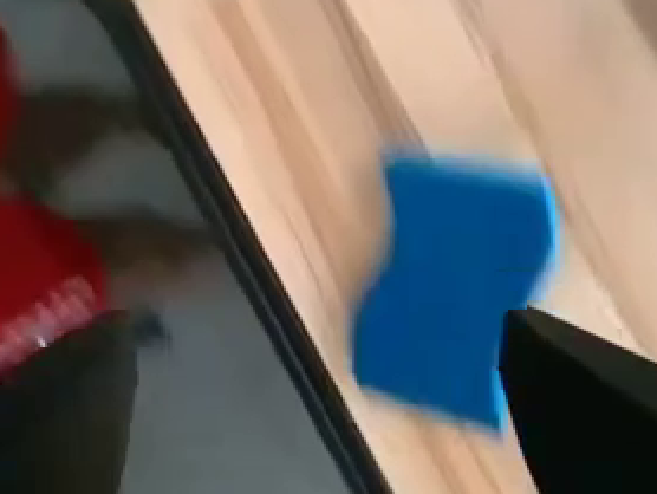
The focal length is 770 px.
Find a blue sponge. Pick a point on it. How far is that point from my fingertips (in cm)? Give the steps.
Where the fingertips would meet: at (333, 336), depth: about 10.9 cm
Blue sponge: at (450, 287), depth: about 30.7 cm
Forward = object depth - fingertip depth = 30.7 - 10.9 = 19.8 cm
Right of the fingertips: about 6.6 cm
Down from the fingertips: about 1.4 cm
Distance = sqrt(forward^2 + right^2 + down^2) = sqrt(19.8^2 + 6.6^2 + 1.4^2) = 20.9 cm
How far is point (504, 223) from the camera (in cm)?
28.9
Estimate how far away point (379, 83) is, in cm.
31.3
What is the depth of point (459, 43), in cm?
29.2
